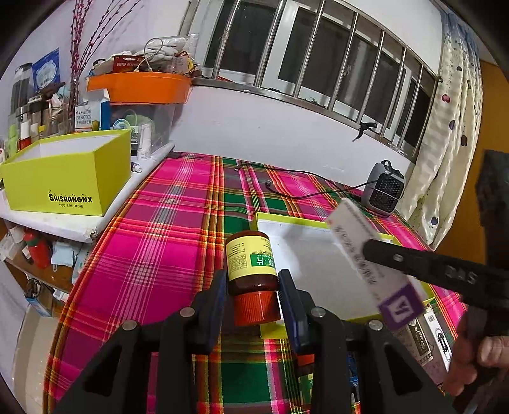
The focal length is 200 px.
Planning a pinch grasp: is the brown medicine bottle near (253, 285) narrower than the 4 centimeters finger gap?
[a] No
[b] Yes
b
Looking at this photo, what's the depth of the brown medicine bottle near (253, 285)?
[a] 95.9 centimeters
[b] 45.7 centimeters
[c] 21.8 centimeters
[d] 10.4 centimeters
d
